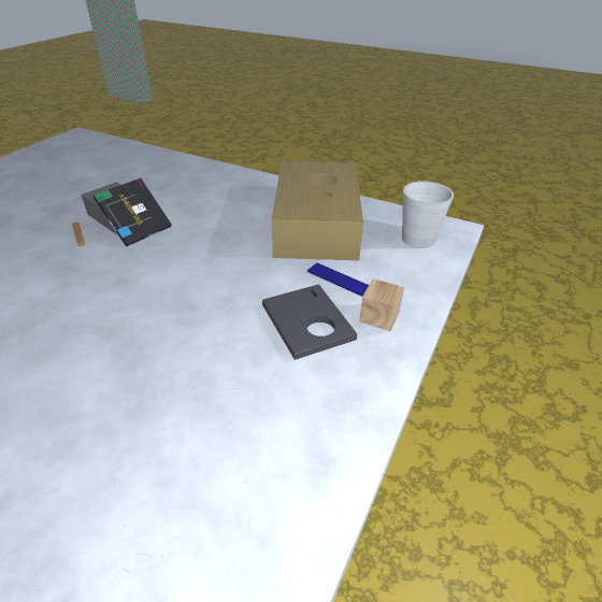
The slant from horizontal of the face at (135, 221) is 41 deg.
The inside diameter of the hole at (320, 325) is 1.4 in.
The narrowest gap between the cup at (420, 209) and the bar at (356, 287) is 5.0 in.
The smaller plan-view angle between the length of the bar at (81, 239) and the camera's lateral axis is 62 deg.
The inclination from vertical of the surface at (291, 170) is 90 deg.
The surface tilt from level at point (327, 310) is 0 deg.
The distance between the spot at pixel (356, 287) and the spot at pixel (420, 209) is 6.0 in.
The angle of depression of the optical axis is 40 deg.
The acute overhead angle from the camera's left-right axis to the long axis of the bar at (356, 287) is 37 deg.
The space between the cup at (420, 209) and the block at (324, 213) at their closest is 2.5 in.
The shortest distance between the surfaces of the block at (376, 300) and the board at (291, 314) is 0.7 in.
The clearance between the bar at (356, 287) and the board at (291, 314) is 0.9 in.
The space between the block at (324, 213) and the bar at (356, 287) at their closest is 0.5 in.
